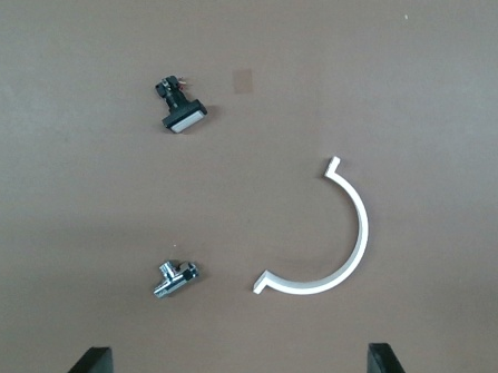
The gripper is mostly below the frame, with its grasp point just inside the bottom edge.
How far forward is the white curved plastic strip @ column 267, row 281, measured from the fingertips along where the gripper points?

About 363 millimetres.

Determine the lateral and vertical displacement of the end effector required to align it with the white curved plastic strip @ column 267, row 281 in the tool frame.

7 millimetres right, 80 millimetres down.

